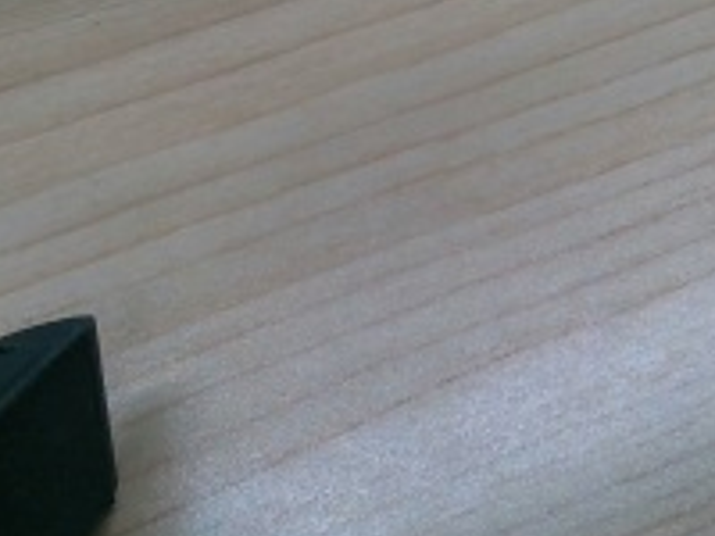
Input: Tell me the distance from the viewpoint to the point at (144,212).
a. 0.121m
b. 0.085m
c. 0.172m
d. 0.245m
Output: a
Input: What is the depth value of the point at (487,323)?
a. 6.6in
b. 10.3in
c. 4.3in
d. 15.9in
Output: c
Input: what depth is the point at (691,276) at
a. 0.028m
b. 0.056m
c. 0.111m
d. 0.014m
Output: c
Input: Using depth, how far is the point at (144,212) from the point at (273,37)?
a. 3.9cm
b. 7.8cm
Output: a
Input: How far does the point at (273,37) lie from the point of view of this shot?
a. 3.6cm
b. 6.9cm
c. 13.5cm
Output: c
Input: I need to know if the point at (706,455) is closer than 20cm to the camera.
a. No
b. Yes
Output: b
